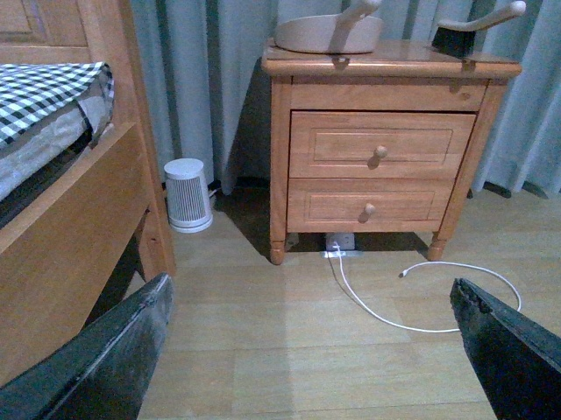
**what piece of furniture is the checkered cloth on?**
the wooden bed on the left

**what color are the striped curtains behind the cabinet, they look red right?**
no, blue-grey, and no stripes visible

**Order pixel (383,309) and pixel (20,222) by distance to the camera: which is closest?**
Pixel (20,222)

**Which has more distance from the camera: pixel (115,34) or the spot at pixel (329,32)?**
The spot at pixel (329,32)

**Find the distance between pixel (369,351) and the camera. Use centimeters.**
69.7 cm

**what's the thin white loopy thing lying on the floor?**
It's a white cable or cord.

